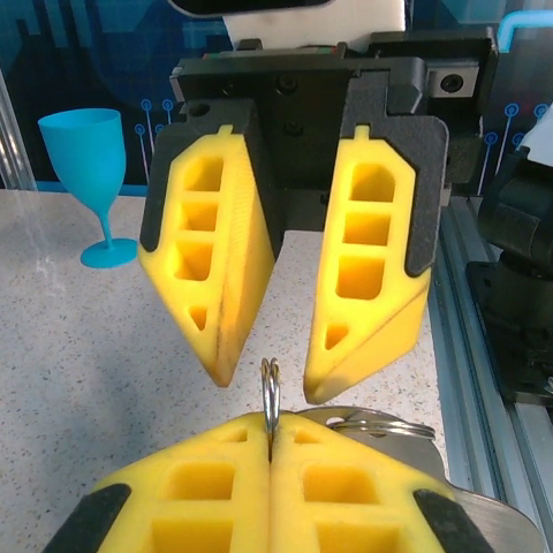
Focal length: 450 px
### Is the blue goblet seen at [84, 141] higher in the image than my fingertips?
yes

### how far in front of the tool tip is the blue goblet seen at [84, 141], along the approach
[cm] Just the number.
38.9

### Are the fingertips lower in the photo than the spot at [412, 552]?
no

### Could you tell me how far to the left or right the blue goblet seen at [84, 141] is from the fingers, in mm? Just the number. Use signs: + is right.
-189

